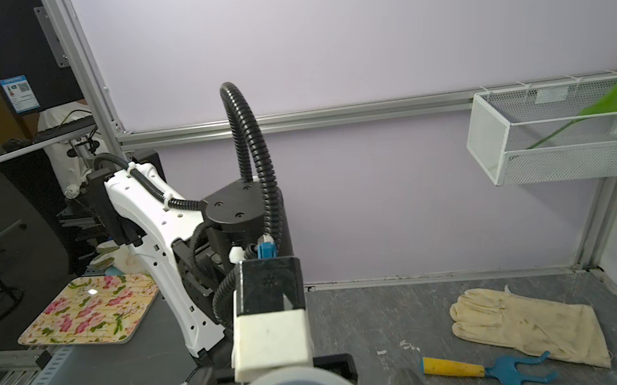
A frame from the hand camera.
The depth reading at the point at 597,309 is 25.1 in.
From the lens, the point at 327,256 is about 31.1 in away.
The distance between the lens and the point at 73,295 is 33.8 in.
